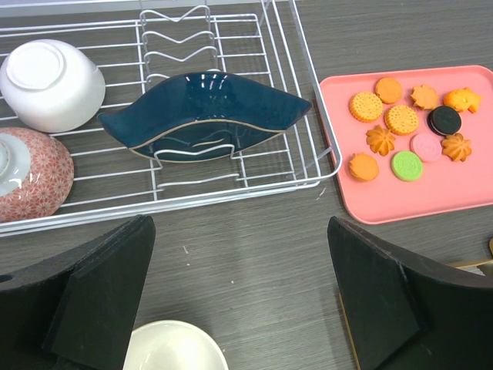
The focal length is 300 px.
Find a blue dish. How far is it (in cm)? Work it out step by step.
Position in the image: (197, 112)
Edges: (110, 134), (296, 96)
Span in pixels = √((296 − 110)² + (134 − 96)²) = 190 px
Actual span ≈ 18.2 cm
Depth = focal length × actual span / span in pixels = 300 × 18.2 / 190 = 28.7 cm
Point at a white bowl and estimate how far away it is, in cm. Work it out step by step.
Position in the image: (51, 85)
Edges: (19, 117), (83, 53)
Span in pixels = √((83 − 19)² + (117 − 53)²) = 91 px
Actual span ≈ 9.9 cm
Depth = focal length × actual span / span in pixels = 300 × 9.9 / 91 = 32.6 cm
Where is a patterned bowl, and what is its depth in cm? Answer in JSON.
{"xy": [36, 165], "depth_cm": 30.5}
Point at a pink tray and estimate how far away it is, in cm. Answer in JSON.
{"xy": [449, 185], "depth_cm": 42.0}
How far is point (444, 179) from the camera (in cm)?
42.1
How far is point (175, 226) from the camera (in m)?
0.364
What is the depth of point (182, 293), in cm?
34.3
